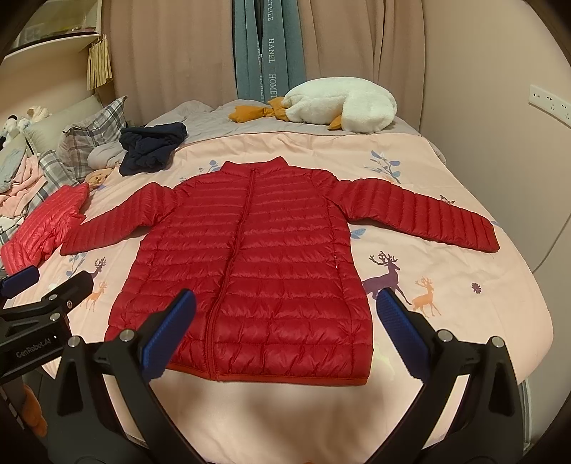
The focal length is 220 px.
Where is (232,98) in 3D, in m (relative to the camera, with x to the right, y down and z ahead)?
(-0.367, -0.871, 1.280)

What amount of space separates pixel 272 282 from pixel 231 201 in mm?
259

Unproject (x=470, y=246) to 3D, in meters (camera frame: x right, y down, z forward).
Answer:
(0.392, 0.044, 0.342)

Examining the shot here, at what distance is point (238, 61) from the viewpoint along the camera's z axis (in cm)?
108.5

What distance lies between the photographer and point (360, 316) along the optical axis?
257 millimetres

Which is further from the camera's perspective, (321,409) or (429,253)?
(429,253)

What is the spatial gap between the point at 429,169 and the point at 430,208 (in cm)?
29.6

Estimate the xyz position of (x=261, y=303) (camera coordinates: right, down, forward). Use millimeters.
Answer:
(-32, 99, 268)

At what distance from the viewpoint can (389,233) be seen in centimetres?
40.2

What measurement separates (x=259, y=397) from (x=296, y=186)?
1.432ft

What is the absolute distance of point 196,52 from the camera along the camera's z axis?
1033 millimetres

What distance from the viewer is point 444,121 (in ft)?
3.306

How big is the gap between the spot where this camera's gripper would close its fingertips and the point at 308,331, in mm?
141

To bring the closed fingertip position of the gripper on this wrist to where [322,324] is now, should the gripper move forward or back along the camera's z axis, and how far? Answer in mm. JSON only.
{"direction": "forward", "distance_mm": 113}

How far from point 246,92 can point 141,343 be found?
1.533 metres

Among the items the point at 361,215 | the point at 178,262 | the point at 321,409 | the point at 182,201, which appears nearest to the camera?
the point at 321,409

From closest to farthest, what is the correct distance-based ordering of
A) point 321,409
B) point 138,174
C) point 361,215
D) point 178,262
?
point 321,409
point 178,262
point 361,215
point 138,174

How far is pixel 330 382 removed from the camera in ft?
0.643

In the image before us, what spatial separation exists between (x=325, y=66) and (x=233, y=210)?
1238 mm

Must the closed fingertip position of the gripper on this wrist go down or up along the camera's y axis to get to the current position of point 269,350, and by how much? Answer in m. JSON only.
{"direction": "down", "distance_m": 0.104}

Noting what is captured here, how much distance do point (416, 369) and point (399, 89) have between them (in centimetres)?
165.2

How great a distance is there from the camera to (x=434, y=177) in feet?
1.883

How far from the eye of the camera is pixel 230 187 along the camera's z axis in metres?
0.540

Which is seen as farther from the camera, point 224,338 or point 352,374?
point 224,338

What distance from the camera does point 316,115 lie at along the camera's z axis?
0.818m

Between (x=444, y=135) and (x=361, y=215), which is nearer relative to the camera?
(x=361, y=215)

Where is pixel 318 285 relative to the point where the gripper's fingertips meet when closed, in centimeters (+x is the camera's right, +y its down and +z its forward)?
(4.5, 4.6, 17.1)
